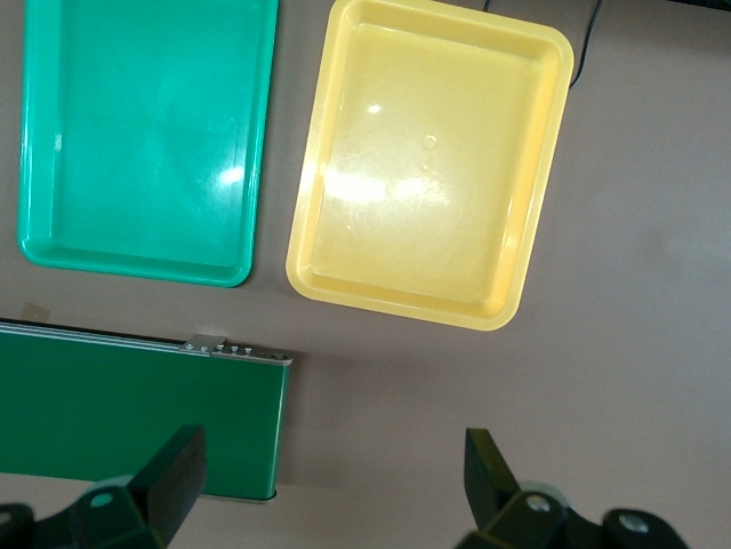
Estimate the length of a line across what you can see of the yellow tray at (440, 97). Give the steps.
Actual span ≈ 26.1 cm
Edge pixels: (308, 138), (545, 182)
Span in the image = sqrt((545 - 308)^2 + (182 - 138)^2) = 241 px
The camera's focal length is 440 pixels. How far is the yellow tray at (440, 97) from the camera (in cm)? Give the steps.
Distance from the camera = focal length * actual span / span in the image = 440 * 26.1 / 241 = 47.7 cm
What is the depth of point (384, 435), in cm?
54.0
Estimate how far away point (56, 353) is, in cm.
44.5
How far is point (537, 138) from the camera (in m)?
0.49
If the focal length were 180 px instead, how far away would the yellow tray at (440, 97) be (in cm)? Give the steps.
Distance from the camera = focal length * actual span / span in the image = 180 * 26.1 / 241 = 19.5 cm
